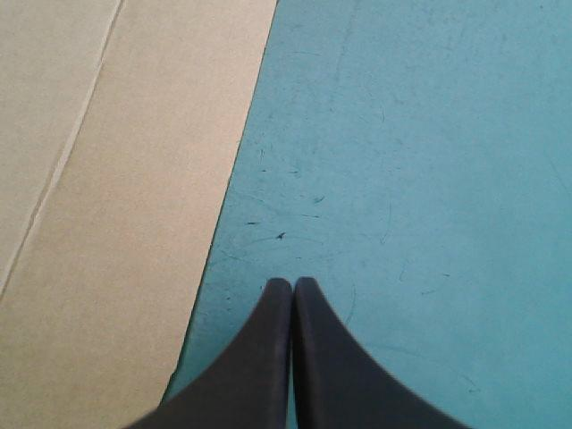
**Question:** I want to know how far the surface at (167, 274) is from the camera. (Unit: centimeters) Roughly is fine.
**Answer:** 25 centimeters

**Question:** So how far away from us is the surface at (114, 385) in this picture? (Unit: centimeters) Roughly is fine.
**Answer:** 23 centimeters

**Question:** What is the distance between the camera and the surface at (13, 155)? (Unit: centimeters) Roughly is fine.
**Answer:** 26 centimeters

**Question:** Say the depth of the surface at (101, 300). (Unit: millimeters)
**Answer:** 244 millimeters

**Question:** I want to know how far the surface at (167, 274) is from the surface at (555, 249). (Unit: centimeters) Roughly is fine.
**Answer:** 24 centimeters

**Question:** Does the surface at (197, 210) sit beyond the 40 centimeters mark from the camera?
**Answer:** no

